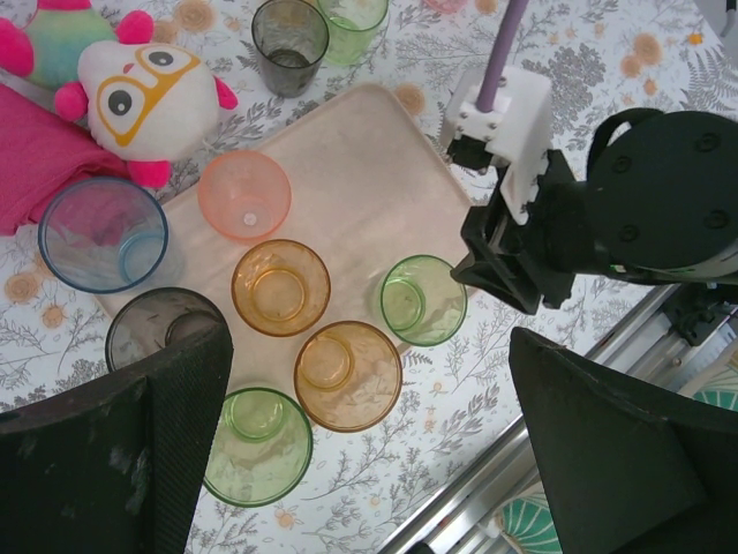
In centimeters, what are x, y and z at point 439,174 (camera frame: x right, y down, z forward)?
(8.7, -12.0, 52.5)

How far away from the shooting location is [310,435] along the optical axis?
32.9 centimetres

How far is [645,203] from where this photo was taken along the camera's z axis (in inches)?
6.56

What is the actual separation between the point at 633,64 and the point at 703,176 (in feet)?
1.900

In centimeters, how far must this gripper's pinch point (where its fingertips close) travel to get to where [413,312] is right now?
33.6

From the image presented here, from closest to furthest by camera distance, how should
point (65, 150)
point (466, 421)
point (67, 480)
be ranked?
point (67, 480) → point (65, 150) → point (466, 421)

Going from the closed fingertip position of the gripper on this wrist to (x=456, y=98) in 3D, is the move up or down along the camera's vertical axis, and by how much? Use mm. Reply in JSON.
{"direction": "up", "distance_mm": 107}

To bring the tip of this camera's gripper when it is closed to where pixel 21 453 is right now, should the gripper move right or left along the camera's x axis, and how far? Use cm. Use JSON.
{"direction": "left", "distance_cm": 4.8}

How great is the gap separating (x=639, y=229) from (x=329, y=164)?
37.4 centimetres

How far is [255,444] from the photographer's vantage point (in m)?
0.444

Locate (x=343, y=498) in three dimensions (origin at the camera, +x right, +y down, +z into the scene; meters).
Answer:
(-0.022, 0.228, 0.467)

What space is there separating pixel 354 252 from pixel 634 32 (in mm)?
507

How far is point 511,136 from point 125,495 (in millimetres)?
207

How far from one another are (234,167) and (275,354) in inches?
7.46

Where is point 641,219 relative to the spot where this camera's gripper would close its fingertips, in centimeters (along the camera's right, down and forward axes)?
(10.2, -4.0, 1.8)

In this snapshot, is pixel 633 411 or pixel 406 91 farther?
pixel 406 91

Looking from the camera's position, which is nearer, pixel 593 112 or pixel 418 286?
pixel 418 286

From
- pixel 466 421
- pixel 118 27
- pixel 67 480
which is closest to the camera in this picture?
pixel 67 480

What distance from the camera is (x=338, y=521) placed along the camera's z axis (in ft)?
1.521

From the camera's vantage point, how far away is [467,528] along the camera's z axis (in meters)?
0.493

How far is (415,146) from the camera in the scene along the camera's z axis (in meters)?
0.522

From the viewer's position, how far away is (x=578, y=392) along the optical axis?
0.323ft

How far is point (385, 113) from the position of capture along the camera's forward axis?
0.519m

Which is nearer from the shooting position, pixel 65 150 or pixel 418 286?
pixel 65 150

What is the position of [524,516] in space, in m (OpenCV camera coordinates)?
(0.144, 0.215, 0.404)

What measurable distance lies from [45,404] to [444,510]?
489 millimetres

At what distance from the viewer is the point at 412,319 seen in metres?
0.478
